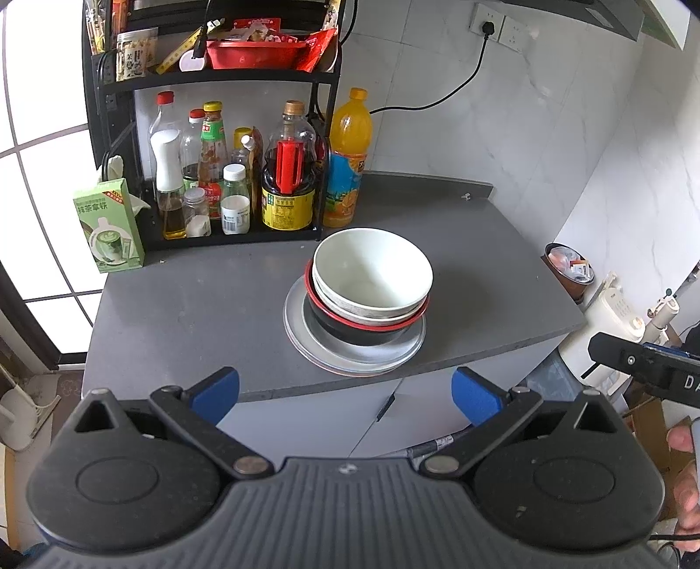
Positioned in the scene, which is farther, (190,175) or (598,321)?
(598,321)

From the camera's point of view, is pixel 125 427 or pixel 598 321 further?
pixel 598 321

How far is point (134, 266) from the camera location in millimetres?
501

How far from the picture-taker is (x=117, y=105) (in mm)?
410

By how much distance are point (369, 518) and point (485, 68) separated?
907 millimetres

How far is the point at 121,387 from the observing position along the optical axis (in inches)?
14.23

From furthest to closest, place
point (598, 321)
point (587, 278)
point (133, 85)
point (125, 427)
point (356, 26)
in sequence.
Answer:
point (587, 278), point (598, 321), point (356, 26), point (133, 85), point (125, 427)

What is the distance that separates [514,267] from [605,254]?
0.705 meters

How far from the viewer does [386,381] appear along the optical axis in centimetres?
51.4

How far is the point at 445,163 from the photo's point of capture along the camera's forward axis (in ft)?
2.741

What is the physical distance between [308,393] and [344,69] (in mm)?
638

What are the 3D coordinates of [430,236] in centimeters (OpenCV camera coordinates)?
(19.0, -12.9, 72.3)

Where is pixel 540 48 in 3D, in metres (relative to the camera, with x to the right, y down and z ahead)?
(0.532, -0.671, 0.584)

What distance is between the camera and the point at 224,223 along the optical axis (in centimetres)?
57.7

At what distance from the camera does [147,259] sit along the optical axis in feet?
1.725

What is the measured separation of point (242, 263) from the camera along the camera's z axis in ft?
1.845

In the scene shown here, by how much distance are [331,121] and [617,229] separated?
1170mm

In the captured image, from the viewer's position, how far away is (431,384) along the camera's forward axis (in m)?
0.581

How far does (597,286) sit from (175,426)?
140.0 centimetres

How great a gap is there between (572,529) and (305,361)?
436 mm

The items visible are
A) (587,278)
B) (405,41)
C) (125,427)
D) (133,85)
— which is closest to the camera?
(125,427)

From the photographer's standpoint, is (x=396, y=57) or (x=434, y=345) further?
(x=396, y=57)

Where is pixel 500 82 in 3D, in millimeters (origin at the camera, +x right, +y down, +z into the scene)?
(405, -558, 661)
